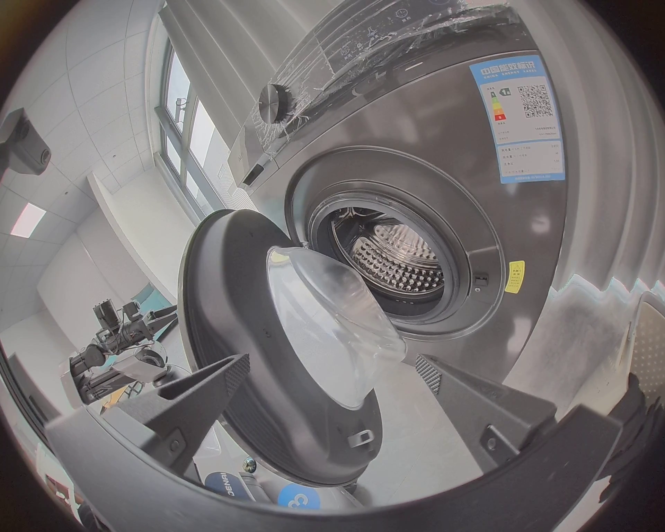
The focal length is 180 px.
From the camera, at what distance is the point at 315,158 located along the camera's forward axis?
23.7 cm

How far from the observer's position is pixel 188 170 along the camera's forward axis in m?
1.89

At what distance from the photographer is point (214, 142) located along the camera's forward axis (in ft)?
4.70

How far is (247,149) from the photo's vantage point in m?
0.31

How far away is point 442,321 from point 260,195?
491mm

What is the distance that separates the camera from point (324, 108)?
17.0 centimetres

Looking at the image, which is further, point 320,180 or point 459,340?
point 459,340

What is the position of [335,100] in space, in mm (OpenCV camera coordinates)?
(2, -184, 157)

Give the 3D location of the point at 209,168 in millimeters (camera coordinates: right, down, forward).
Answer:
(-1604, -1268, 1875)

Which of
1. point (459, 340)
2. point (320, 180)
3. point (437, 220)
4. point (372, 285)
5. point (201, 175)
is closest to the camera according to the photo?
point (437, 220)

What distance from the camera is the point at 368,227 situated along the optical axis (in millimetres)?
650

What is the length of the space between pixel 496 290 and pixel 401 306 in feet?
0.81

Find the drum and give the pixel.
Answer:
[397, 256]

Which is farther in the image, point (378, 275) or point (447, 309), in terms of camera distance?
point (378, 275)

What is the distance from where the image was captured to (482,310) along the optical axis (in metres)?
0.23

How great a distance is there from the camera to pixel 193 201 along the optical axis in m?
2.85

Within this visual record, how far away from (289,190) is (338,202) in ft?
0.38

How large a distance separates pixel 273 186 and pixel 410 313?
411mm
